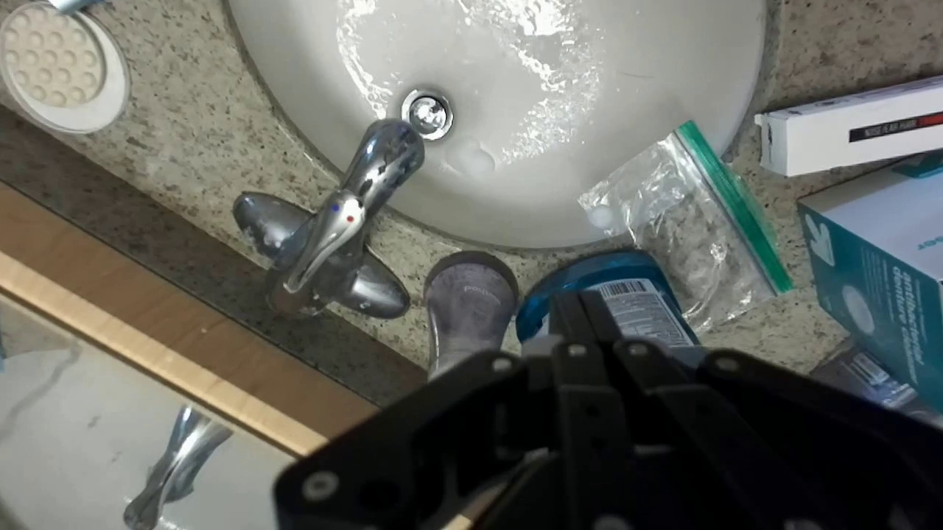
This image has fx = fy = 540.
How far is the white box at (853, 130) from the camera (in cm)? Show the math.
Physical size: about 4.7 cm
Opposite edges: (846, 96), (861, 164)
Size in the image = sqrt((861 - 846)^2 + (164 - 96)^2) = 70 px
Distance = focal length * physical size / size in the image = 540 * 4.7 / 70 = 36.3 cm
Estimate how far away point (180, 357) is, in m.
0.33
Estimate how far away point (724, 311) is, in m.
0.46
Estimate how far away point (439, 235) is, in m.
0.45
